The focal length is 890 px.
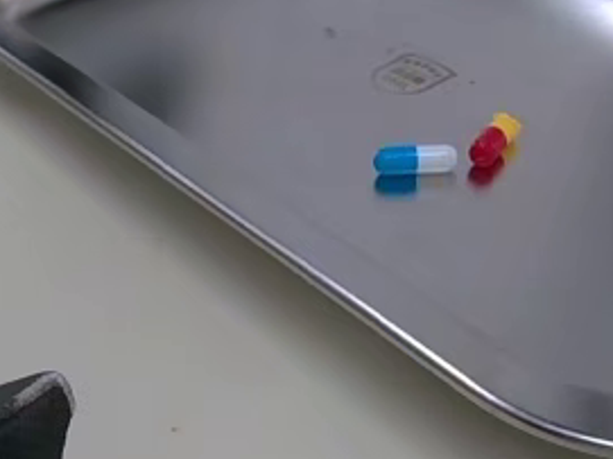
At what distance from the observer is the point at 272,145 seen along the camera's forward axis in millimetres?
252

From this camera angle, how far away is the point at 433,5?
316 millimetres

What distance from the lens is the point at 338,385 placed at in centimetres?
17.8

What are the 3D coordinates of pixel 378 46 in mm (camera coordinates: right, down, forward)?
(24, -59, 298)

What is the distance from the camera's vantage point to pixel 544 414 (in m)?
0.138

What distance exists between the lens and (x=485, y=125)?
0.832 feet

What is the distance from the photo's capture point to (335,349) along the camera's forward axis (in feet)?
0.611

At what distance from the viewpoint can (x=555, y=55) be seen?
28.1 centimetres

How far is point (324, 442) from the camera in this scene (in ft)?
0.547

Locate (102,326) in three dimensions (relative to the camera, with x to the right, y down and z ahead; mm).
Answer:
(-46, 22, 197)

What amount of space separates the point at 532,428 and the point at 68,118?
18.3 centimetres

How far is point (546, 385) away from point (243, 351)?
0.226ft

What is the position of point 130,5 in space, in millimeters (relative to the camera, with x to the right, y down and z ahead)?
(-63, -79, 330)

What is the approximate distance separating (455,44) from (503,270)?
113 mm

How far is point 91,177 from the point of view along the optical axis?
0.246 meters
